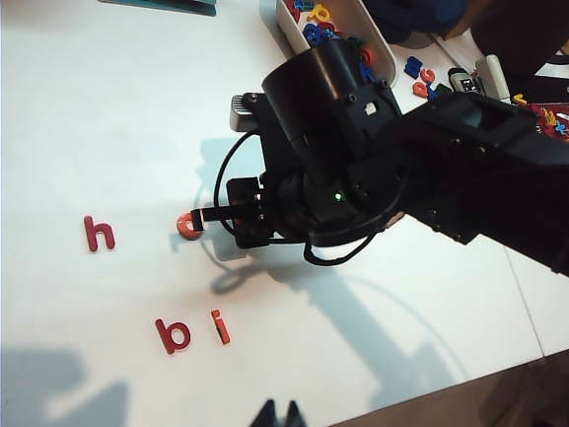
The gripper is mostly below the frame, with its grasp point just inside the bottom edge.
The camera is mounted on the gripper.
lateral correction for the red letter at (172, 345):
left
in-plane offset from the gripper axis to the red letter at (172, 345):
left by 4.9 in / down by 7.5 in
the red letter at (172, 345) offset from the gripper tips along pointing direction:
9.0 in
